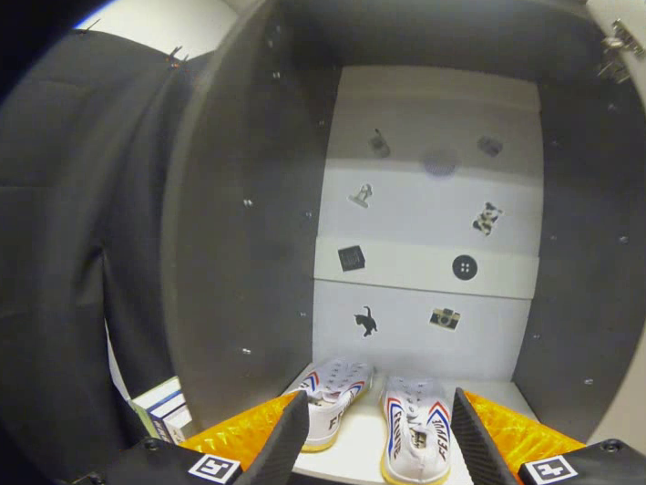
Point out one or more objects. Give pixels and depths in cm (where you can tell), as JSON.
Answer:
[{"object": "black cloth wall", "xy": [54, 285]}, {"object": "shoe cabinet", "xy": [236, 240], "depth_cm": 25.6}]

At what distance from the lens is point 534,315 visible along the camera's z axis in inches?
13.16

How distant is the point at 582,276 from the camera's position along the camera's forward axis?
227mm

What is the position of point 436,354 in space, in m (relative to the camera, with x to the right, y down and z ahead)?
(0.165, 0.190, 0.392)

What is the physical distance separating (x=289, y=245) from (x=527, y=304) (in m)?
0.35

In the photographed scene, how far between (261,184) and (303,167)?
0.11m

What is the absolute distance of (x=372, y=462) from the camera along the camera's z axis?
200 mm

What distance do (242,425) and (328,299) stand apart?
34.6 cm

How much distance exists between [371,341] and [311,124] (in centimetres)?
37.0

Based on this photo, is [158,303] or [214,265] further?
[158,303]

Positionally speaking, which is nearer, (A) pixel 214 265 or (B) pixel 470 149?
(A) pixel 214 265

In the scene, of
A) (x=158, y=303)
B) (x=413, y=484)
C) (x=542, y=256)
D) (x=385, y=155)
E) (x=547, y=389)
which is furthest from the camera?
(x=158, y=303)

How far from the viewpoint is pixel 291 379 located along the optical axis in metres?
0.36

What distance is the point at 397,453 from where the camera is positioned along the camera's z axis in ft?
0.60

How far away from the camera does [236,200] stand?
25.3cm

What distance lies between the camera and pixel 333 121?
45.9 cm

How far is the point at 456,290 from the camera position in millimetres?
390

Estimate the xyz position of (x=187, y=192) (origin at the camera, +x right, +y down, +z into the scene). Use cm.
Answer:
(-9.7, -4.2, 19.5)
